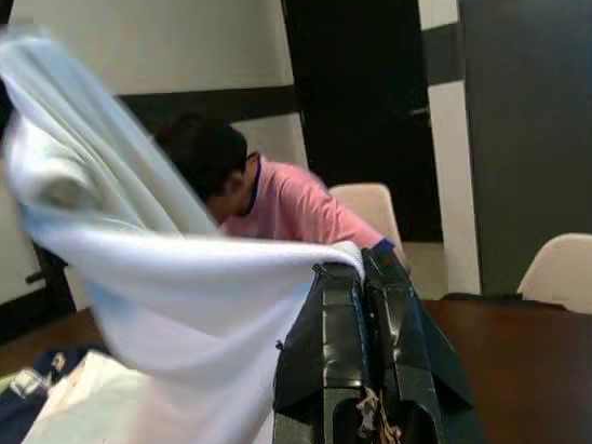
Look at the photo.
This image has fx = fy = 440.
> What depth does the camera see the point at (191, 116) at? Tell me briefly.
Somewhere near 864 millimeters.
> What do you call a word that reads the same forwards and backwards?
A palindrome
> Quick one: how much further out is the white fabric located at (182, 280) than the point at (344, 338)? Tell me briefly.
Close to 45 millimeters.
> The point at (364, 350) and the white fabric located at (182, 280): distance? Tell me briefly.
~62 millimeters
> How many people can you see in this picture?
There is one person in view.
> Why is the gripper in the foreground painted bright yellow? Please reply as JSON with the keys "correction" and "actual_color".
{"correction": "The gripper isn't bright yellow; it looks black.", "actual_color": "black"}
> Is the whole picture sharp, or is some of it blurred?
Some of it is blurred, especially the left part of the cloth held up by the gripper.
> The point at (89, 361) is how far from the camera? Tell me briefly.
It's roughly 422 millimeters from the lens.
